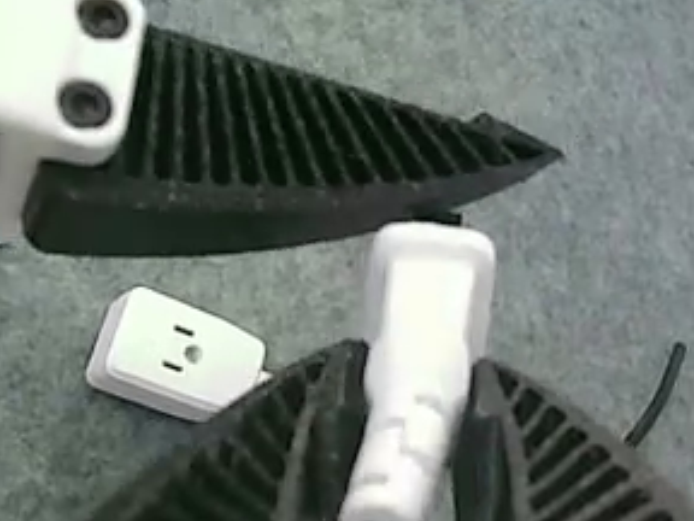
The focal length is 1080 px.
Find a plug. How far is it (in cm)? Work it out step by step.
Position in the image: (167, 355)
Edge pixels: (160, 410), (198, 308)
Size in pixels = √((198 - 160)² + (410 - 308)²) = 109 px
Physical size ≈ 3.3 cm
Distance = focal length × physical size / size in pixels = 1080 × 3.3 / 109 = 32.7 cm
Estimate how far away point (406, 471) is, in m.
0.116
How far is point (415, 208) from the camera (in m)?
0.149
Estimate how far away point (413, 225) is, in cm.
14.5
